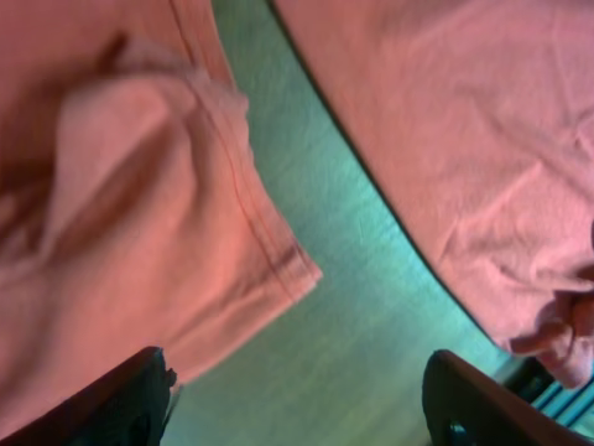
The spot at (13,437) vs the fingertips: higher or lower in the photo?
Lower
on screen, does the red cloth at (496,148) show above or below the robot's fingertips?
Above
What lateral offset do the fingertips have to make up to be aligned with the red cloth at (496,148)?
Right: 11.7 cm
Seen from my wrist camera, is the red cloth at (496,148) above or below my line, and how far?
Up: 1.3 cm
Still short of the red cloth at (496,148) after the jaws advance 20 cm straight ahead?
No
